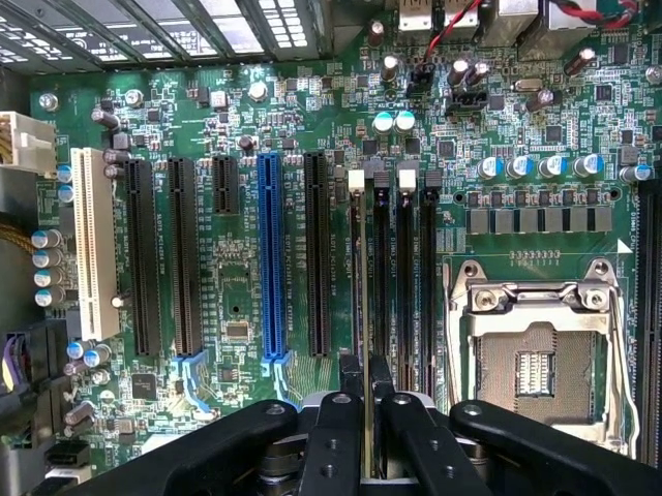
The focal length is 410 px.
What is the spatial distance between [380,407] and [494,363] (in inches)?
3.53

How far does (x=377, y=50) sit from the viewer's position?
17.9cm

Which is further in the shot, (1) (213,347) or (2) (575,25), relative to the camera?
(1) (213,347)

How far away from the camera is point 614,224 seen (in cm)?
17.5

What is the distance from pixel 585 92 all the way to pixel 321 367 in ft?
0.551

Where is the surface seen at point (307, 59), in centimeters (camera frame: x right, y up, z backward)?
(-1.0, 8.7, -18.1)

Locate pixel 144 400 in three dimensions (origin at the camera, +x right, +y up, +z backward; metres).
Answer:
(-0.090, -0.072, -0.196)

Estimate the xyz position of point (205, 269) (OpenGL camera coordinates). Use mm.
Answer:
(-58, -8, -190)

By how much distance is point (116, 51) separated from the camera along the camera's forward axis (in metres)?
0.170

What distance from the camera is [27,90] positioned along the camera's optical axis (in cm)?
19.0

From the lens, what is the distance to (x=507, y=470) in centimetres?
9.4

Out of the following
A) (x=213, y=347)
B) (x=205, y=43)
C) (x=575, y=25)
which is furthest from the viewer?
(x=213, y=347)

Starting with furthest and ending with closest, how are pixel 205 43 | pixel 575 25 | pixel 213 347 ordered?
pixel 213 347, pixel 205 43, pixel 575 25

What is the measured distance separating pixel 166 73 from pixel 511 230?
0.558 ft

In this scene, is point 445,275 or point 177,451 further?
point 445,275

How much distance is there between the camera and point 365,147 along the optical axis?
181mm

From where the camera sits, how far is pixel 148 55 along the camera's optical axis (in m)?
0.175

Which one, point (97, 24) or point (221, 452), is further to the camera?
point (97, 24)

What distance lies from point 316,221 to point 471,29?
0.101 metres

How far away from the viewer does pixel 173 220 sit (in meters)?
0.182

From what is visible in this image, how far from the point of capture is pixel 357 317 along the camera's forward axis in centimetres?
18.5

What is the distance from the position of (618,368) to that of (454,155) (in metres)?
0.118

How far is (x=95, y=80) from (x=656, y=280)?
0.266 meters
